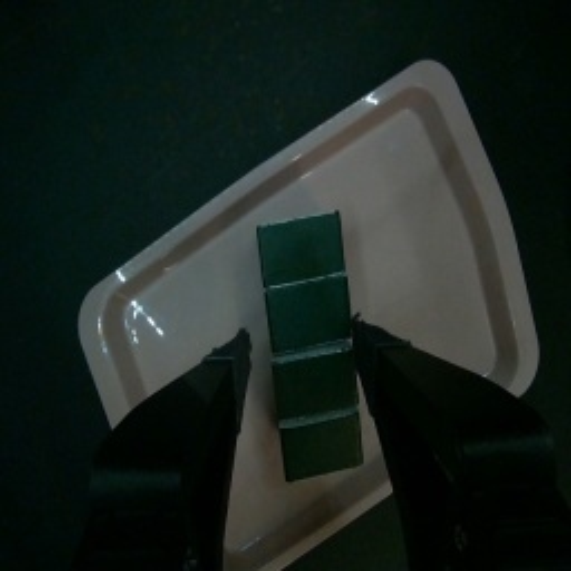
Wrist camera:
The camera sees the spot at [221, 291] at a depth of 17.6 centimeters.
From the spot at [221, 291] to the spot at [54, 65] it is 11.5 centimeters.
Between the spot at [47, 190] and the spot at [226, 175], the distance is 8.8 centimeters.
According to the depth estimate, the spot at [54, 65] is 16.7 centimeters from the camera.
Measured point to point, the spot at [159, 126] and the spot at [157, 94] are 1.1 centimeters apart.
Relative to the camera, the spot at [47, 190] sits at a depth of 17.1 centimeters.
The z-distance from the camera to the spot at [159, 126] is 17.3 centimeters.
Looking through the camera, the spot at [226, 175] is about 17.7 centimeters away.
